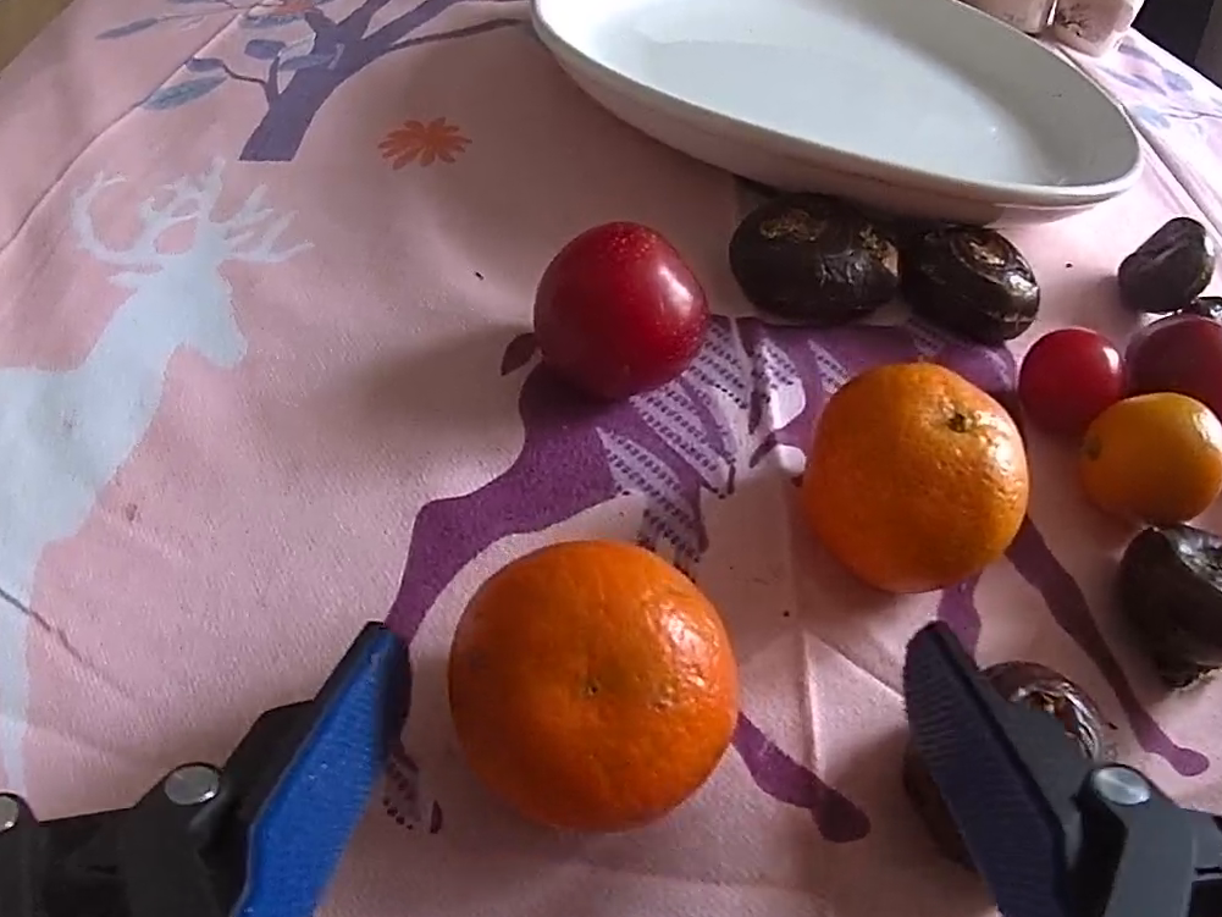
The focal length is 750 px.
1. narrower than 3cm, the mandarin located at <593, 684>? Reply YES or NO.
NO
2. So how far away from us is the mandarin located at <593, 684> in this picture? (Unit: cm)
9.8
